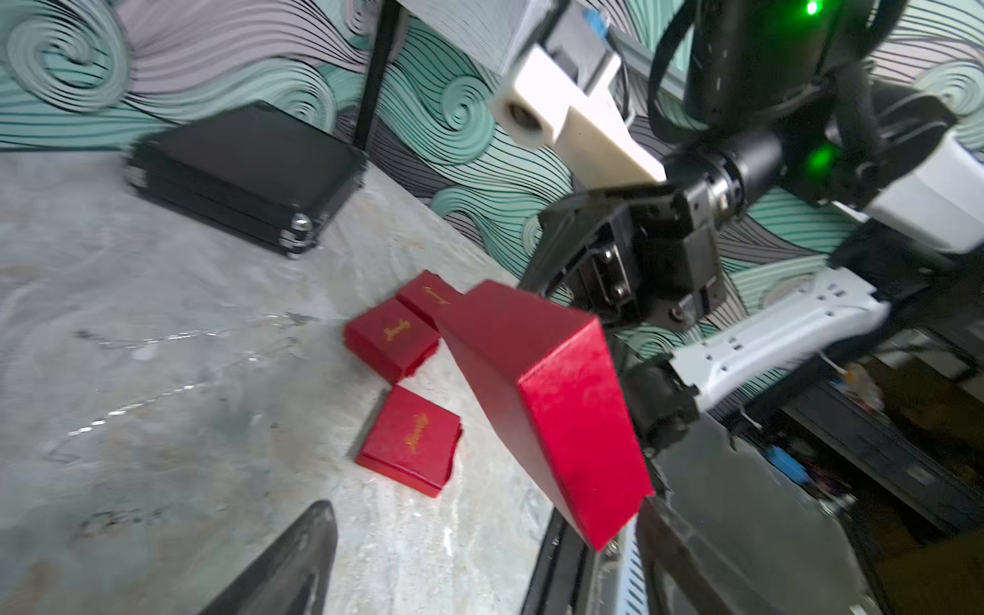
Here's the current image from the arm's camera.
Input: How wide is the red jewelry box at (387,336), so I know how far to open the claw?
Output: about 0.088m
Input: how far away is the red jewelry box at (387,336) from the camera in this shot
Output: about 0.402m
